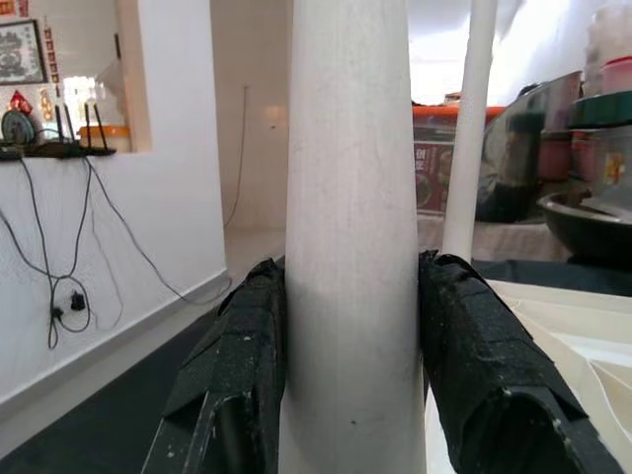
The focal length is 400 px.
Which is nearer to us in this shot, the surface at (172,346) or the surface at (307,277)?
surface at (307,277)

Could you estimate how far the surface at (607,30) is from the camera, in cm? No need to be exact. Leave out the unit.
106

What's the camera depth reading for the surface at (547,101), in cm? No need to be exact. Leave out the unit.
97

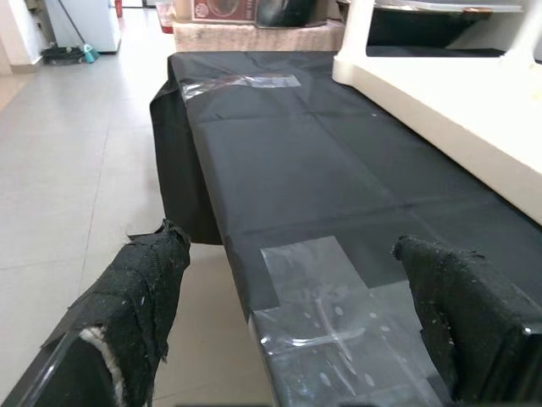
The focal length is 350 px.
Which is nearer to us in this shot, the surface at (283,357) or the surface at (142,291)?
surface at (142,291)

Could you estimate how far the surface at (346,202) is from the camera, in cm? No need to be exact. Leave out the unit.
30

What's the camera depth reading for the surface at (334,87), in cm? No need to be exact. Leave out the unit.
55

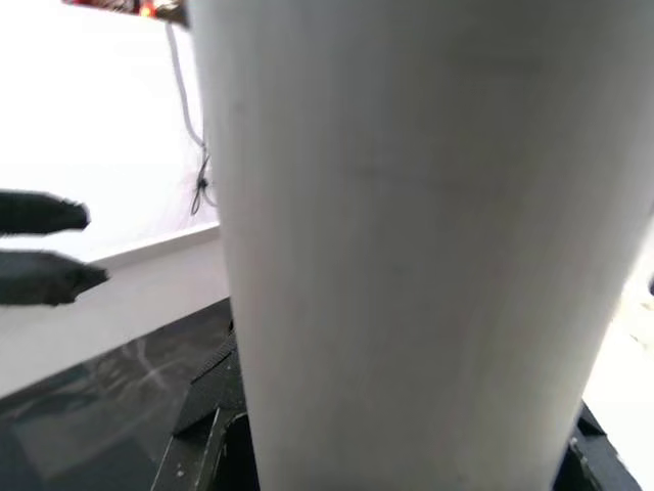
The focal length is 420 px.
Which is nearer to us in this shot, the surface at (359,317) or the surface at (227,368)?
surface at (359,317)

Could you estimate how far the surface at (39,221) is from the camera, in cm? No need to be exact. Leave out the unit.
25

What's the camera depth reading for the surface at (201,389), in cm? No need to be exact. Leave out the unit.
7

